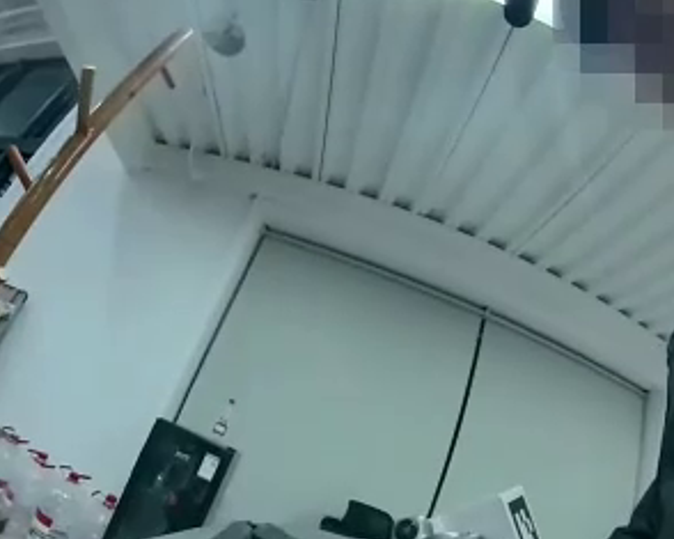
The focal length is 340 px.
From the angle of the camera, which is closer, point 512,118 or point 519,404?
point 512,118

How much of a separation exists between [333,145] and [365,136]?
0.778 feet

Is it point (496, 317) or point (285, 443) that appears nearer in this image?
point (285, 443)

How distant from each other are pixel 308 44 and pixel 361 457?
2.439 metres

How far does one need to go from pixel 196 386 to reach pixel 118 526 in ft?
3.679

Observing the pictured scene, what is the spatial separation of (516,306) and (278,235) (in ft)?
6.254

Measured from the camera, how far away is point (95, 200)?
246.3cm

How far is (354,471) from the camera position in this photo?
6.677 feet

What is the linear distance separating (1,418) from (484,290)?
11.885ft

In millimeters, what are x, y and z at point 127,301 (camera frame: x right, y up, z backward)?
(-1437, -170, -2115)

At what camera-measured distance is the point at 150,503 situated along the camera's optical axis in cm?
112.1

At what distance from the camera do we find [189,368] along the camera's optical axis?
203.6 cm

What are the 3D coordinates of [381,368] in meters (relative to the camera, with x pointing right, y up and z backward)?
(0.330, -0.679, -2.413)

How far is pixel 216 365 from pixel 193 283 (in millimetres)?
607

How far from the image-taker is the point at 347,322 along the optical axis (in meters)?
2.530

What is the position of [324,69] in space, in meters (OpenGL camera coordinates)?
(-0.030, 1.091, -1.882)

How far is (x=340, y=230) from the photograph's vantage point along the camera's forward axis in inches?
103.12

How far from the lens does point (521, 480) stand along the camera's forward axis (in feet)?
7.263

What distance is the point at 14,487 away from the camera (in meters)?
1.188

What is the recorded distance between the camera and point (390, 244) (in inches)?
102.18

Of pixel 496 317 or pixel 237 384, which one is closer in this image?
pixel 237 384
